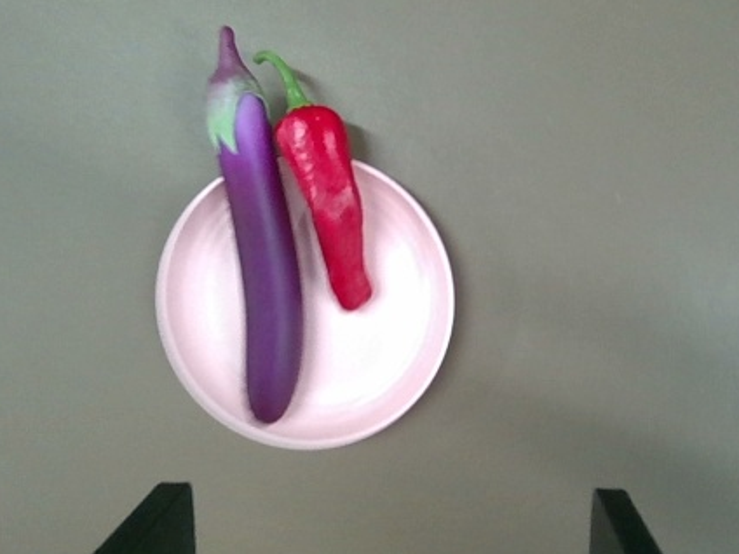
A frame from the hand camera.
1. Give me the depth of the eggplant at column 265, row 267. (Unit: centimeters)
42.8 centimeters
